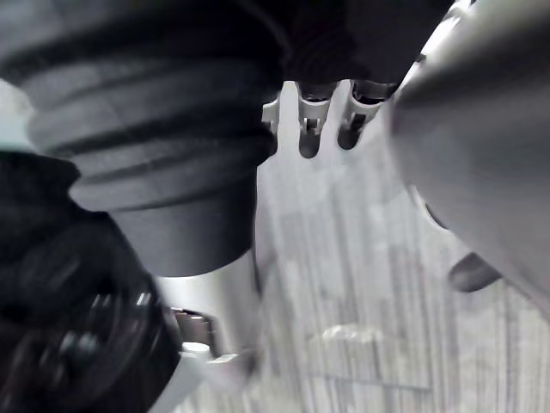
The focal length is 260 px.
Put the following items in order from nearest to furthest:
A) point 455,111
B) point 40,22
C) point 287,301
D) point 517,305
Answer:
point 40,22 → point 455,111 → point 517,305 → point 287,301

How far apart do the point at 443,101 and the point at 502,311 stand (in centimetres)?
58.1

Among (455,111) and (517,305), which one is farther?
(517,305)

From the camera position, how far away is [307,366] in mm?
738

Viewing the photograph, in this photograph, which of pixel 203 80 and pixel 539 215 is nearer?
pixel 203 80

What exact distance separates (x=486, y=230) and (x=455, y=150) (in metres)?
0.055

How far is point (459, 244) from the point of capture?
546mm

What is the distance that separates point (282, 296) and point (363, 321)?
0.219 metres

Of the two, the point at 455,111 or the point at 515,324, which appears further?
the point at 515,324

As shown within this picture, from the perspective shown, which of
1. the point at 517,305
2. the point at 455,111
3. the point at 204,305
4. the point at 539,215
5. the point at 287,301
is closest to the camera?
the point at 204,305

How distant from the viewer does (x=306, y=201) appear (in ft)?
2.147

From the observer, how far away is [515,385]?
544 mm

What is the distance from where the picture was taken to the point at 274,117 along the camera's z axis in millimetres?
143

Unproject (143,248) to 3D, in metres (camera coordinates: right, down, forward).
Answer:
(-0.030, 0.008, 0.062)

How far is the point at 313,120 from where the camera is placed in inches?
6.05

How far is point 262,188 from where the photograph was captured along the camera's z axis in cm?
69.2

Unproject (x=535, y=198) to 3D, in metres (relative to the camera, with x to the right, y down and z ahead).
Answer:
(0.129, -0.008, 0.123)

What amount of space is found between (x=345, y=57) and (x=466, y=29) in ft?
0.503

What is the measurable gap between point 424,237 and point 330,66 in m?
0.594

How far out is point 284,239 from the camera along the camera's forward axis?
0.695 meters

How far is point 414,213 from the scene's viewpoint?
1.867 feet

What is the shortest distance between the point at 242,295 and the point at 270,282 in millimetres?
687

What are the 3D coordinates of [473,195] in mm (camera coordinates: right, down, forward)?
(130, -13, 164)
